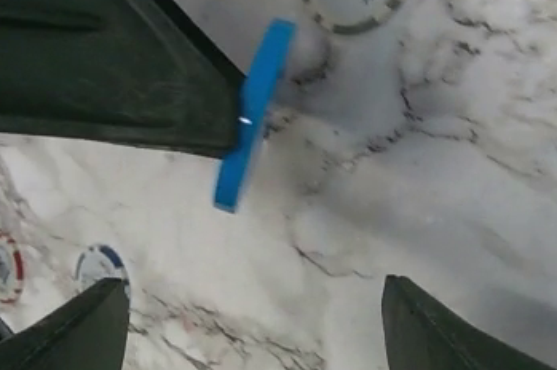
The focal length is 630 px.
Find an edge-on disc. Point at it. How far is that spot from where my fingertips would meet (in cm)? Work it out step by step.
Where the fingertips would meet: at (254, 292), depth ≈ 14.9 cm
Edge-on disc: at (252, 117), depth ≈ 13.6 cm
Ahead = object depth − fingertip depth = 13.6 − 14.9 = -1.3 cm
Right of the fingertips ≈ 0.0 cm
Down from the fingertips ≈ -3.9 cm
Straight-line distance = √(ahead² + right² + down²) = √((-1.3)² + 0.0² + (-3.9)²) = 4.1 cm
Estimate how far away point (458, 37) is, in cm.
17.2
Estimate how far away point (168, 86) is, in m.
0.13
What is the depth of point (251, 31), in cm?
22.2
